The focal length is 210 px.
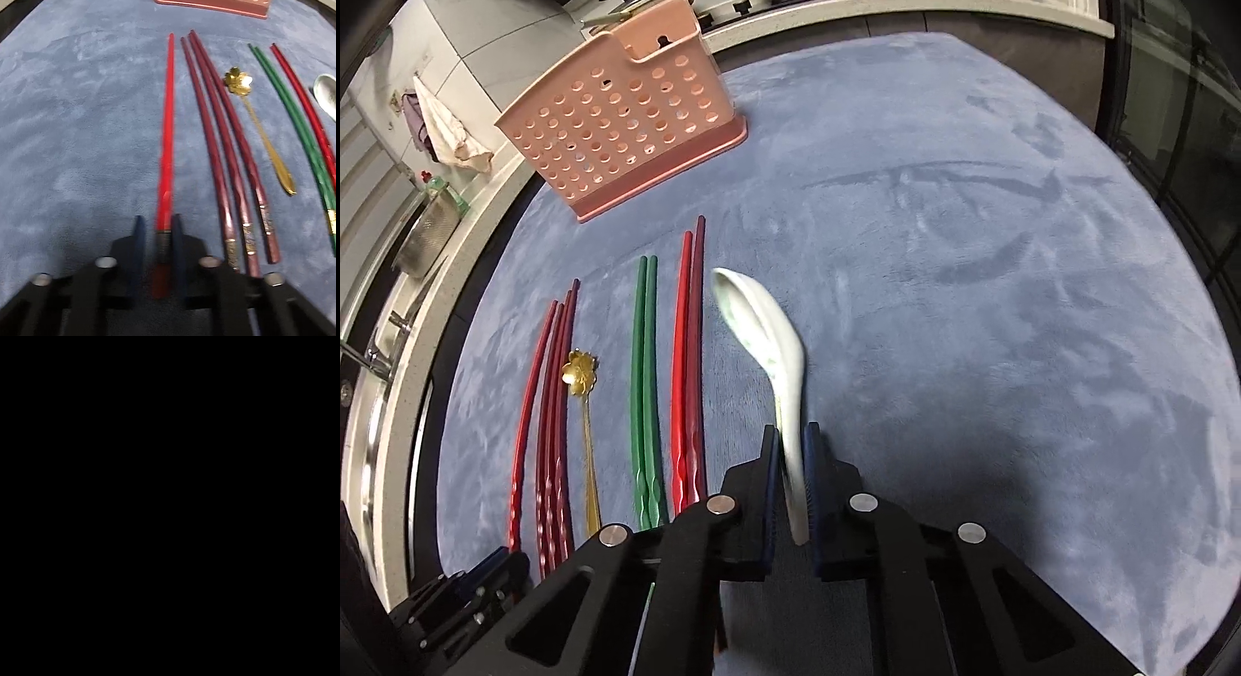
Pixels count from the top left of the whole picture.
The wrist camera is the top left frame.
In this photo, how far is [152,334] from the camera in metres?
0.096

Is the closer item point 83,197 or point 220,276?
point 220,276

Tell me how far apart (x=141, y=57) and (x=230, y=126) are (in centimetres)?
10.7

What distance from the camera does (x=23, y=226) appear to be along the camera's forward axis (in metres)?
0.114

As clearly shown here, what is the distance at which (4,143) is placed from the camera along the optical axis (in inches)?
5.36

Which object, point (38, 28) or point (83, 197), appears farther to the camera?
point (38, 28)

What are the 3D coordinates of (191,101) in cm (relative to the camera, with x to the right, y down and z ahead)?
(1.9, -5.3, 16.5)

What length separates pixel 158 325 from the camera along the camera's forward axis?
9.9cm

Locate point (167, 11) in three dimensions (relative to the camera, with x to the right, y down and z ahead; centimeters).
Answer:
(0.1, -21.3, 23.5)

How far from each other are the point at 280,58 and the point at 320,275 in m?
0.234

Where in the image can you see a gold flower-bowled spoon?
(258, 124)

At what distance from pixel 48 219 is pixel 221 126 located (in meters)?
0.137

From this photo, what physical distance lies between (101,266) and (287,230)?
122 millimetres

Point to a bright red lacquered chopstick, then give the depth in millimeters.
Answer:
(167, 134), 150 millimeters

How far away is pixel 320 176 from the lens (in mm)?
144

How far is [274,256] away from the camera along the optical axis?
11.8 centimetres

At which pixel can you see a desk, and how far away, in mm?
[24,148], 136 mm

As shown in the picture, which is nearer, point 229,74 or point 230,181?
point 230,181

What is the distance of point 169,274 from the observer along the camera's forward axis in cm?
11.2

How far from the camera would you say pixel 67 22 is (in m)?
0.215
